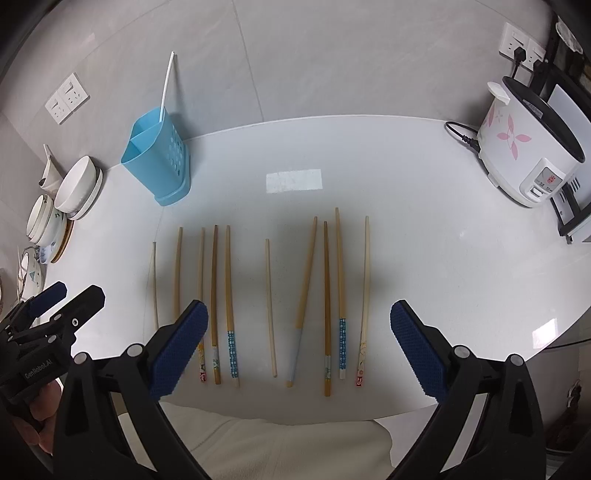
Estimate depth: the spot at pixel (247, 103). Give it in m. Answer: 0.40 m.
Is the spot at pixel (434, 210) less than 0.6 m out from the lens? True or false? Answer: True.
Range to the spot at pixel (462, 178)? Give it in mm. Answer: 345 mm.
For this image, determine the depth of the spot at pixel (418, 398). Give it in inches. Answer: 8 in.
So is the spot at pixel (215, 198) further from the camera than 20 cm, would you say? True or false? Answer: True.
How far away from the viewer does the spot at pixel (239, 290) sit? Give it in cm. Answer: 30 cm.
